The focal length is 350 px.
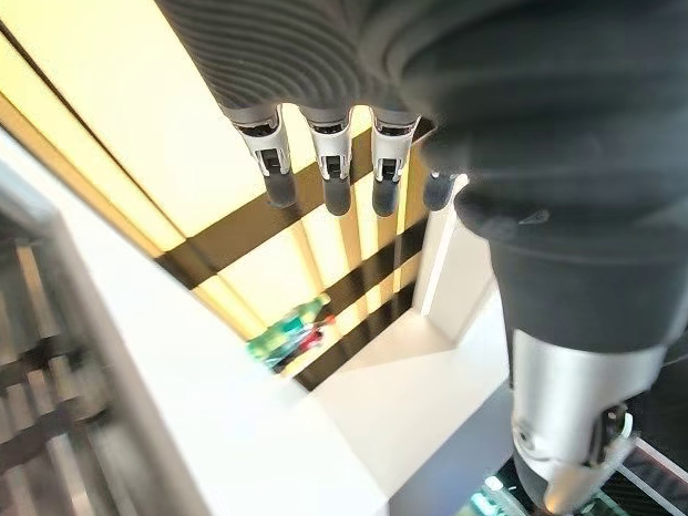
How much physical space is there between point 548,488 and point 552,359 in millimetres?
42

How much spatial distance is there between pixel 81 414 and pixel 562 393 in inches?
11.32

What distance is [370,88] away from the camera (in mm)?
73

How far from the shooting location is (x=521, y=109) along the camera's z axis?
49 mm

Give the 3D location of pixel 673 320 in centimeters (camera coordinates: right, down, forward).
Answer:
(5.5, 1.1, 5.7)

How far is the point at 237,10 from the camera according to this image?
6.0 cm

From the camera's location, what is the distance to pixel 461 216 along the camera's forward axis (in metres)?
0.07

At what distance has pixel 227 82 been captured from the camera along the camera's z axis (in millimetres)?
79

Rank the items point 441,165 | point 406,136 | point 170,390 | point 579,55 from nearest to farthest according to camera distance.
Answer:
point 579,55 → point 441,165 → point 406,136 → point 170,390

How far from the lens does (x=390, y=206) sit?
18.5 cm

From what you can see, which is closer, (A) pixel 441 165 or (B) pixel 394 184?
(A) pixel 441 165

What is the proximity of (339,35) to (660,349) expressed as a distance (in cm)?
7.9

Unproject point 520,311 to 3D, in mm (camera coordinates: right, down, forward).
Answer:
(35, 11, 68)

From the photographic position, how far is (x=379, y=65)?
2.48 inches

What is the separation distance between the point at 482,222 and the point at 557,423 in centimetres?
4.9

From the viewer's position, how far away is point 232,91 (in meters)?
0.08

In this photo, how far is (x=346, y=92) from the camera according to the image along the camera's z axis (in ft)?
0.25

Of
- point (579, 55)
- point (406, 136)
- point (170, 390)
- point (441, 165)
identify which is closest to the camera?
point (579, 55)

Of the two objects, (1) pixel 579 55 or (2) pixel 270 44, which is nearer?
(1) pixel 579 55

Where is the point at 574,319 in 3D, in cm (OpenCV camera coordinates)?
(4.2, 1.1, 6.2)

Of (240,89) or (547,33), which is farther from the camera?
(240,89)
